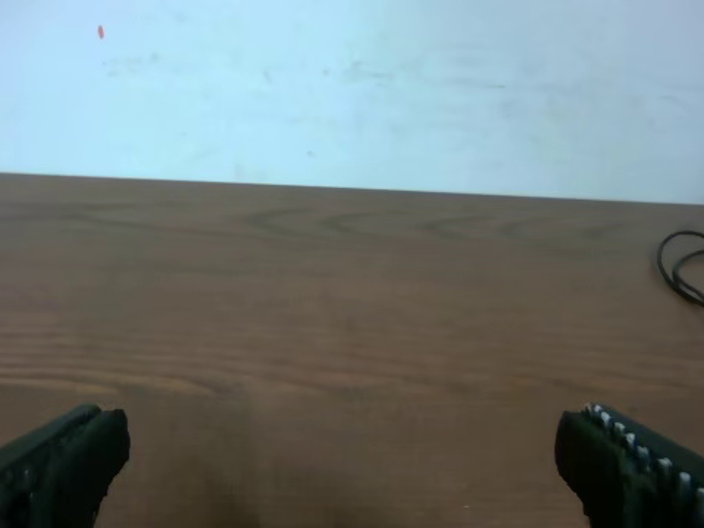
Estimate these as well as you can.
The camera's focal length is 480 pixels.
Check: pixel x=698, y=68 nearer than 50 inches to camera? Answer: Yes.
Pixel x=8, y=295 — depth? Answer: 14.9 inches.
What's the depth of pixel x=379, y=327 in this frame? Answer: 15.3 inches.
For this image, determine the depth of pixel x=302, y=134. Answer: 22.9 inches.
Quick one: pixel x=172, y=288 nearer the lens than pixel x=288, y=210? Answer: Yes.
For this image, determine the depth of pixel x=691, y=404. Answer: 13.6 inches.
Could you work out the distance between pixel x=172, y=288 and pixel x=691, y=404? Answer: 16.3 inches.
